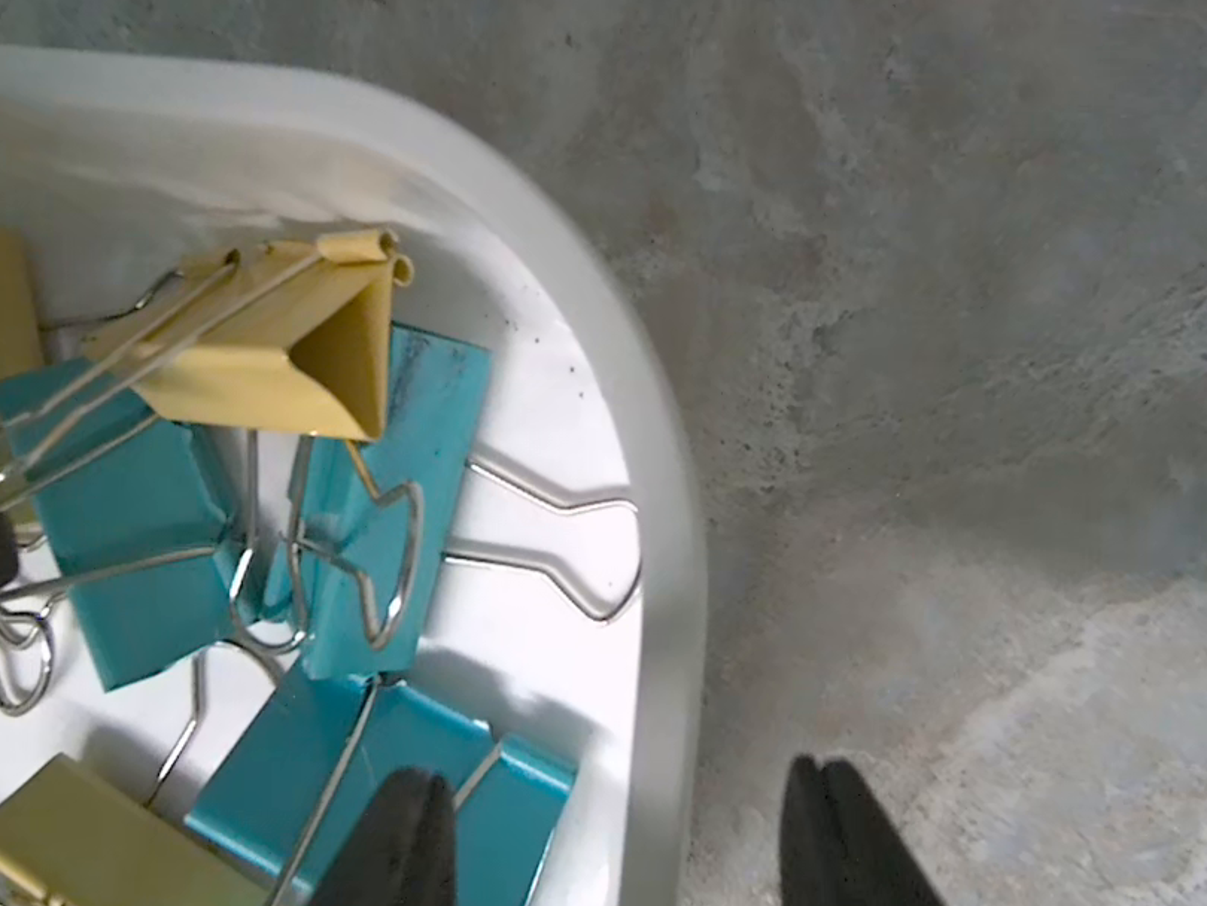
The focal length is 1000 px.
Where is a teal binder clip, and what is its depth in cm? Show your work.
Position in the image: (136, 517)
Opposite edges: (100, 409), (162, 670)
Apparent size = sqrt((162 - 100)^2 + (670 - 409)^2) = 268 px
Physical size: about 4.5 cm
Depth = focal length * physical size / apparent size = 1000 * 4.5 / 268 = 16.8 cm
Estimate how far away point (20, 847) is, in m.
0.177
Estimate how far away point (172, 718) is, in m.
0.181
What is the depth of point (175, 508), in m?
0.175
